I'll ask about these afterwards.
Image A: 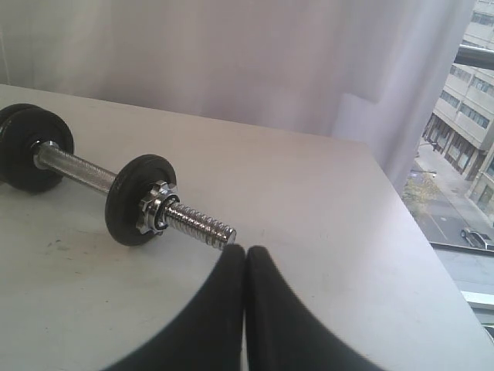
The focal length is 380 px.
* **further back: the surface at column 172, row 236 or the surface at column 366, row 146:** the surface at column 366, row 146
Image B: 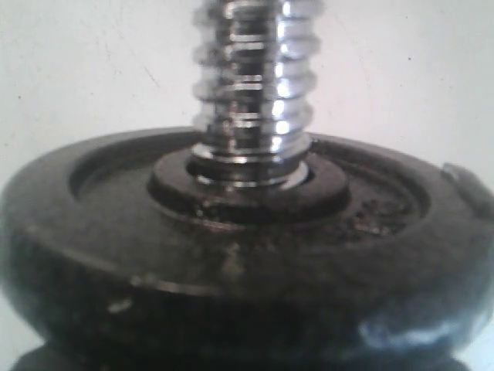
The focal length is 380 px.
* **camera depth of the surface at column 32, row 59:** 14 cm
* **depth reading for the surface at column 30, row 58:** 14 cm
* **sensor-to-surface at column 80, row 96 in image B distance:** 15 cm
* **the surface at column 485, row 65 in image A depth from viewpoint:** 115 cm
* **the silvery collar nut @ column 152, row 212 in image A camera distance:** 37 cm
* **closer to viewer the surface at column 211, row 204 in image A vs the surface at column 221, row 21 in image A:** the surface at column 211, row 204 in image A
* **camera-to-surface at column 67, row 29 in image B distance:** 14 cm
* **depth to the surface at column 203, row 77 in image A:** 75 cm
